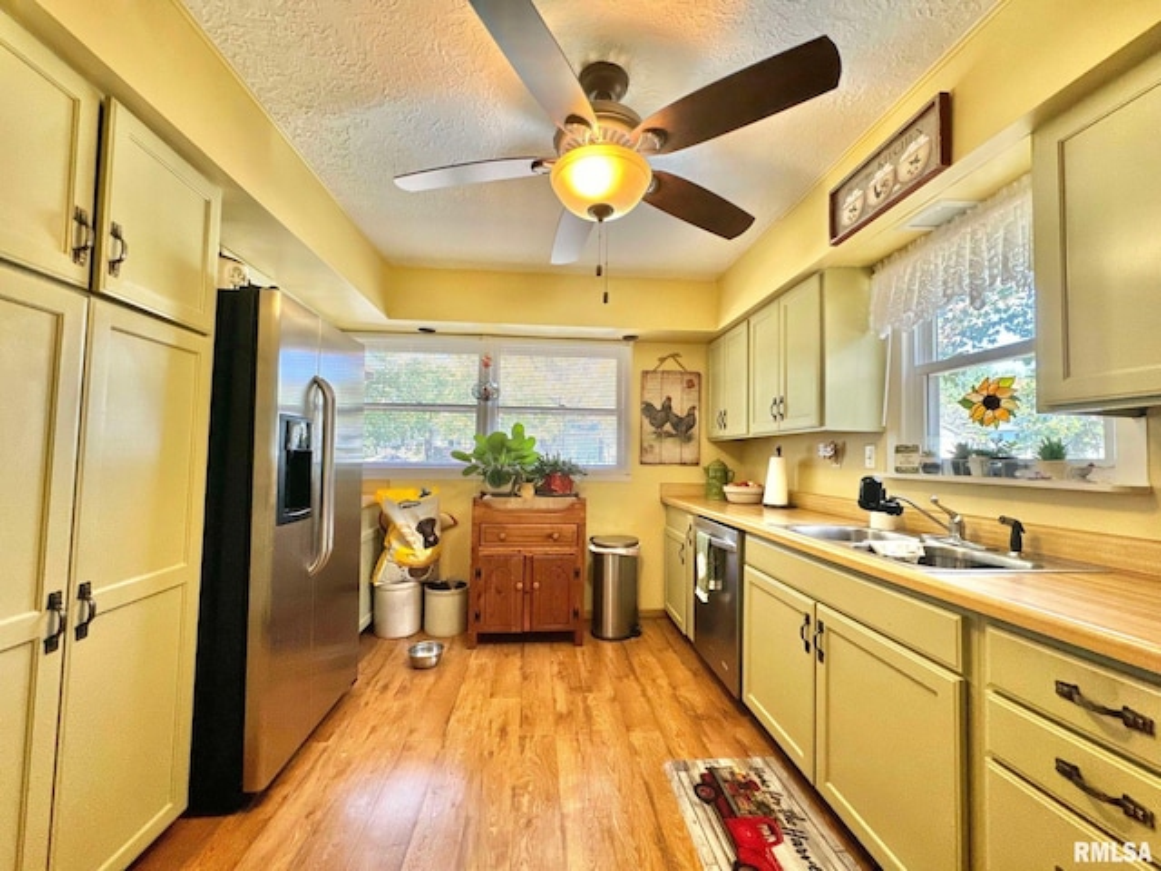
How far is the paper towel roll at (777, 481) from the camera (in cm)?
305.5
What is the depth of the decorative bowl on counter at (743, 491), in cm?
328.1
